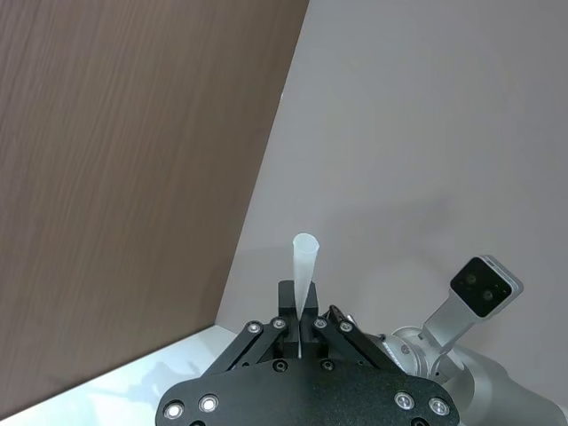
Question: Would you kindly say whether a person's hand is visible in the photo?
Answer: No, no hand is visible.

Question: Report the point-to-point distance between the straw at <303, 267> and the surface at <338, 401>. In m, please.
Answer: 0.054m

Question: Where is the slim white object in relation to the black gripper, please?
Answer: Between the gripper's fingertips.

Question: Who's closer to the camera, the straw at <303, 267> or the surface at <379, 36>?
Answer: the straw at <303, 267>

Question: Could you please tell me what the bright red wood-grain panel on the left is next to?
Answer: The panel is brown, not red; it's beside a plain grey surface.

Question: Estimate depth: the surface at <328, 15>. In m, please.
Answer: 0.730m

